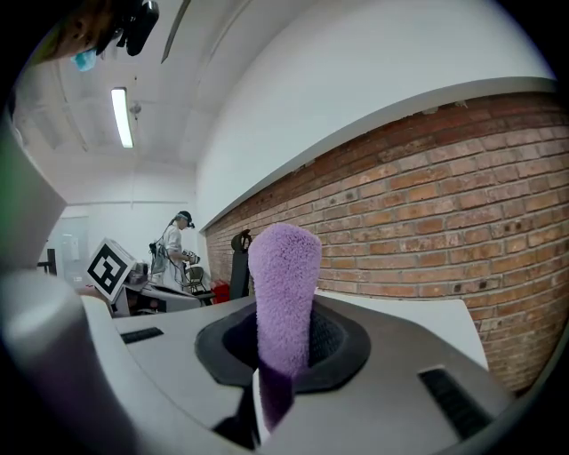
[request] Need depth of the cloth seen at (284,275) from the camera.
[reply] 0.2 ft
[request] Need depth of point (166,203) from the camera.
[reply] 8.2 ft
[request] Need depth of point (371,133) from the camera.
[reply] 1.5 ft
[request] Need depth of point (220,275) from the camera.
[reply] 6.9 ft
